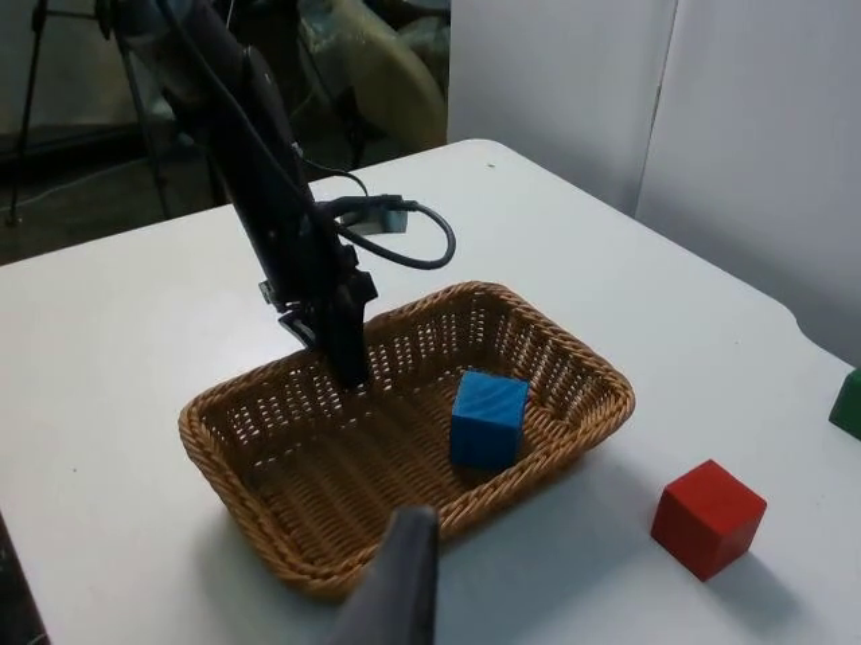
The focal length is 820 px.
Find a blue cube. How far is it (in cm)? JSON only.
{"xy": [489, 410], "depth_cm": 58.6}
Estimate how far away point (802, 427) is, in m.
0.682
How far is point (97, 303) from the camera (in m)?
0.785
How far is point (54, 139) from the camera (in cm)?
237.6
